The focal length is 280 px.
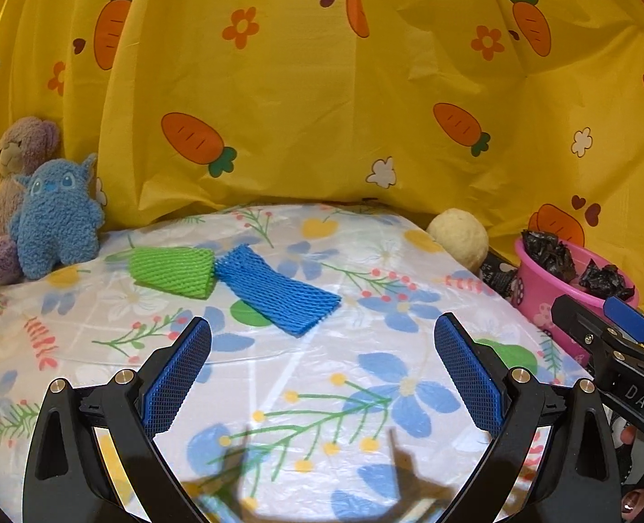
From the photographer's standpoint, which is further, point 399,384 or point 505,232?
point 505,232

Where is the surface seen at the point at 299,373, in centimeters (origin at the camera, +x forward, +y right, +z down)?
(23.2, -2.0, 10.0)

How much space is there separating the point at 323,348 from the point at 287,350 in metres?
0.04

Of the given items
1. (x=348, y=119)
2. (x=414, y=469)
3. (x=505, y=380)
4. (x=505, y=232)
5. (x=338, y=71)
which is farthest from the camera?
(x=505, y=232)

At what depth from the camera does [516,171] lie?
534 mm

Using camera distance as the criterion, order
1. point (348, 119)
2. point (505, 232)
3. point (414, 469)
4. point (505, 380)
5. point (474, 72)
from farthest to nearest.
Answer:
point (505, 232)
point (474, 72)
point (348, 119)
point (414, 469)
point (505, 380)

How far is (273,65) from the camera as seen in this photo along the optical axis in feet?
1.17

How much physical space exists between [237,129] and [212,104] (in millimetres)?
69

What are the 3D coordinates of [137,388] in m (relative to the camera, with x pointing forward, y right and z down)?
(0.064, -0.056, 0.040)

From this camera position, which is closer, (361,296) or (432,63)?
(361,296)

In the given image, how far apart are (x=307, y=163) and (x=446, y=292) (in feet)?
1.01

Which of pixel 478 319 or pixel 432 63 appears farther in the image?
pixel 432 63

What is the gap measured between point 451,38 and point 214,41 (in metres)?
0.47

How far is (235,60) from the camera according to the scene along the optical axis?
1.215ft

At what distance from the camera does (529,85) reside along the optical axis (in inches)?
16.60

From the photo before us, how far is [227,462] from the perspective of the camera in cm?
15.0

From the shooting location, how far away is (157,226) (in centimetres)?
43.3

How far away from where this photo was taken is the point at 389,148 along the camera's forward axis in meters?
0.45

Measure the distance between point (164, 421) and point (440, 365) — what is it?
0.812ft

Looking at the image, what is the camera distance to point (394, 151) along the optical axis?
18.29 inches

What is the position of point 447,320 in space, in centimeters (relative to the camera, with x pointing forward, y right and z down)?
(10.0, 4.9, 2.4)

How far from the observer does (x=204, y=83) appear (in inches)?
15.17

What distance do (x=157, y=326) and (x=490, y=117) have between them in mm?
737
